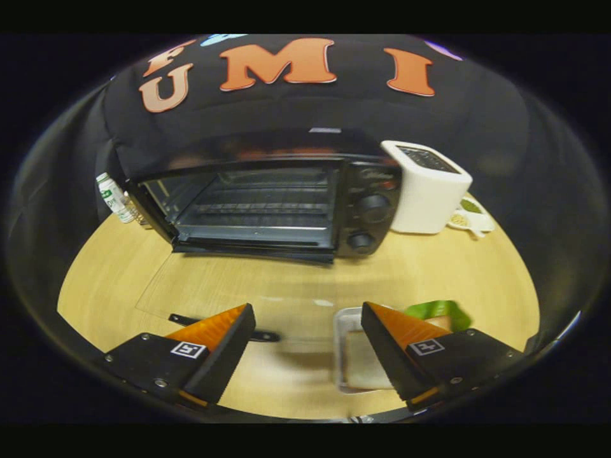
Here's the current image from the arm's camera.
In this image, the depth of the small white dish seen at x=471, y=216 is roughly 38.5 centimetres.
From the viewpoint of this photo, the wooden table seen at x=149, y=280 is 30.3 centimetres away.
A straight line from the wooden table seen at x=149, y=280 to the white appliance seen at x=426, y=187 would be 51.7 centimetres long.
The distance from the camera to the surface at x=347, y=271 is 31.1 centimetres.
